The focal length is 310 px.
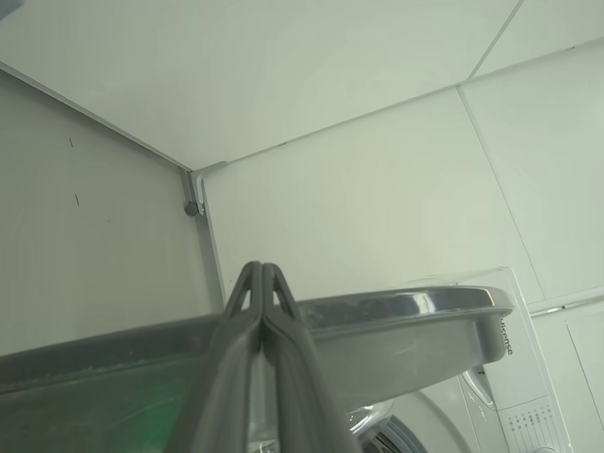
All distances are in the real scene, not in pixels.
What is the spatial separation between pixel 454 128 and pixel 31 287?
129.2cm

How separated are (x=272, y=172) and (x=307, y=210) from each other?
0.21m

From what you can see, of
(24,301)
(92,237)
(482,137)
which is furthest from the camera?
(482,137)

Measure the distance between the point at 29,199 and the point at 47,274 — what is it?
6.47 inches

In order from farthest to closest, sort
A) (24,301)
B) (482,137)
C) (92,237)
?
(482,137), (92,237), (24,301)

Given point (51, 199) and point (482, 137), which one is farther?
point (482, 137)

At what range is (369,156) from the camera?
3.847ft

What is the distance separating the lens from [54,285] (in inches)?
22.22

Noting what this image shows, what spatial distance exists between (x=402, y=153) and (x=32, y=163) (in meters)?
1.10

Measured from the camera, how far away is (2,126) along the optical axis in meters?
0.57

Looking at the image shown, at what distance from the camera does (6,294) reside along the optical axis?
46.4cm

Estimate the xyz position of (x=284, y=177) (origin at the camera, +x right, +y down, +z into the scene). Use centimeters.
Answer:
(-7.0, -18.8, 121.7)

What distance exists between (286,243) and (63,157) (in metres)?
0.74

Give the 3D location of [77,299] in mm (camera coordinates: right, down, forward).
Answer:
(-487, 159, 605)

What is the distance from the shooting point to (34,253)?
54.4cm

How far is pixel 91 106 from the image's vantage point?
2.502 feet

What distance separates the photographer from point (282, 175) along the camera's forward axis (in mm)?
1220

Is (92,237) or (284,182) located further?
(284,182)

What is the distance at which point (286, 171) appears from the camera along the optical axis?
1.22 metres

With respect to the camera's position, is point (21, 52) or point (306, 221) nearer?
point (21, 52)

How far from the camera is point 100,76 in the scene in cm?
68.5

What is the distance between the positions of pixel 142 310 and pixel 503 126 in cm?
129.0

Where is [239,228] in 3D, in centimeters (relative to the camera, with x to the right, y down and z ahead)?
(-24.8, 1.1, 121.0)
